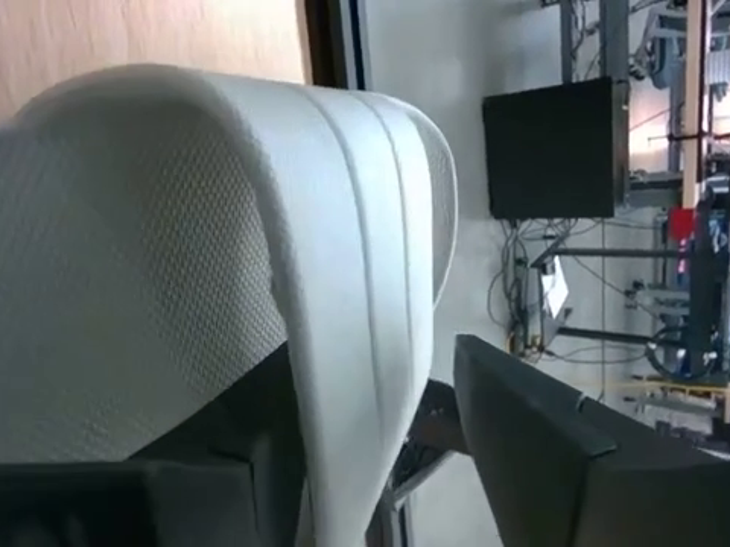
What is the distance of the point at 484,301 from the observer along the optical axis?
8.452ft

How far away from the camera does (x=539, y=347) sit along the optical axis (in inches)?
113.55

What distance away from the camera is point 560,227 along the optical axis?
9.689ft

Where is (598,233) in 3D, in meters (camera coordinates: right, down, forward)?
(1.612, -0.279, 3.459)

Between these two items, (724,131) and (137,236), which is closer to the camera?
(137,236)

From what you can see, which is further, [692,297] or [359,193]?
[692,297]

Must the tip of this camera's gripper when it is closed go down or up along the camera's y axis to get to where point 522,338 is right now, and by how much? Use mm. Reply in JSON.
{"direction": "down", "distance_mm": 356}

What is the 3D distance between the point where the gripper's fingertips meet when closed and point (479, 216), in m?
2.458

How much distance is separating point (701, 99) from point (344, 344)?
267.8 centimetres

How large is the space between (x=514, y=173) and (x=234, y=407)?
2530 mm

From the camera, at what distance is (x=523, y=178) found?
2413 millimetres

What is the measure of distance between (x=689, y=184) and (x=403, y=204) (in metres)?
2.652

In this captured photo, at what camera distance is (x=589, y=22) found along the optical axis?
2.627m

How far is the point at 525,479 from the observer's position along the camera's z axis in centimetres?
7.5

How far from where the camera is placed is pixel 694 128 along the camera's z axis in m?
2.191

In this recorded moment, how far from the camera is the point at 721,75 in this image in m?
2.188

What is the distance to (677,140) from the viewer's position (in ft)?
7.428

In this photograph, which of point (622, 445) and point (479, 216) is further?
point (479, 216)

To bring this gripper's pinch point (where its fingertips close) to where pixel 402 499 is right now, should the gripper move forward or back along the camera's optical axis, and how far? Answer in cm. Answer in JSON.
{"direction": "forward", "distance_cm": 16.7}

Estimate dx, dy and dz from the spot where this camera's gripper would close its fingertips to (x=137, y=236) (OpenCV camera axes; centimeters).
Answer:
(-6.1, -2.7, 0.6)

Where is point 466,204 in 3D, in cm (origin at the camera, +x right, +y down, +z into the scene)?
(47.7, -32.8, 236.0)

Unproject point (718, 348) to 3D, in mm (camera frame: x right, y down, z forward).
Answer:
(1673, 357, 2377)

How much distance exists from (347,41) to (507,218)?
94.24 inches

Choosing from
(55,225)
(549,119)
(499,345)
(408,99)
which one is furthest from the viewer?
(499,345)

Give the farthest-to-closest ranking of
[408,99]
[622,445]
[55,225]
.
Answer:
[408,99]
[55,225]
[622,445]

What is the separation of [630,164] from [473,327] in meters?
1.101

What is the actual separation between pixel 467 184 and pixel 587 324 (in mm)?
1886
